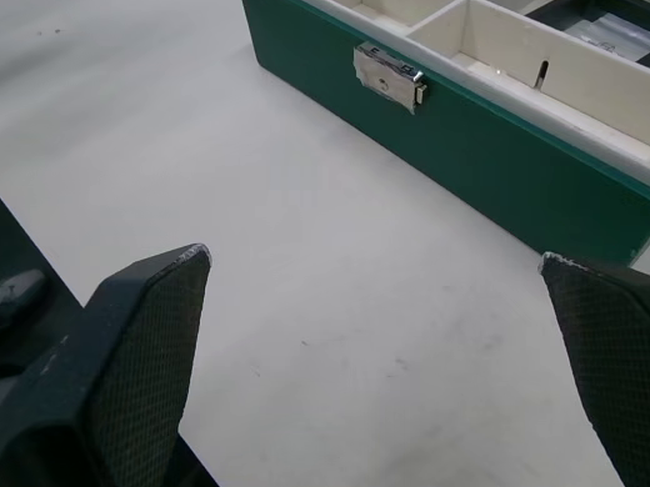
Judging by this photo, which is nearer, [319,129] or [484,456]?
[484,456]

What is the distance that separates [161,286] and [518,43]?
9.14 inches

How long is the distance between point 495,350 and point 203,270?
0.398 ft

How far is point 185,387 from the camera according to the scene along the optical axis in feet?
0.290

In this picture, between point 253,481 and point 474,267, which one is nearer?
point 253,481

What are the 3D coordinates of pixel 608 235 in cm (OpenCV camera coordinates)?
(9.8, -0.3, 16.5)

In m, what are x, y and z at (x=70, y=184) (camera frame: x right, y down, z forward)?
(-0.128, -0.030, 0.248)

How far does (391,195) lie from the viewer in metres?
0.223

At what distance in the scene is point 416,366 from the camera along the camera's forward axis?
7.00 inches

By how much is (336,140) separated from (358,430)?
0.457 feet

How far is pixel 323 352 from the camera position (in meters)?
0.184

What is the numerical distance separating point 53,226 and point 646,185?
24.2 cm

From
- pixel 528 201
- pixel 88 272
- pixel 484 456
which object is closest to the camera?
pixel 484 456

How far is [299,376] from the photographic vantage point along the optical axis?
180 mm

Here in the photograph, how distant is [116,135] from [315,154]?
4.39 inches

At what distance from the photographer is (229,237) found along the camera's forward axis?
218 mm

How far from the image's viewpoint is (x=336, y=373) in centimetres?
17.9

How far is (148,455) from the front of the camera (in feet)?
0.235

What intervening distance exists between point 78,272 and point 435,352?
0.153m

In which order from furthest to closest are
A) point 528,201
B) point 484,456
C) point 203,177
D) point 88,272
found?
point 203,177 → point 88,272 → point 528,201 → point 484,456

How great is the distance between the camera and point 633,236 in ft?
0.517

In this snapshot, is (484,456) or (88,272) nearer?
(484,456)

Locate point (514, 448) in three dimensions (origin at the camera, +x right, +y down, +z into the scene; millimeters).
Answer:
(61, 66, 159)
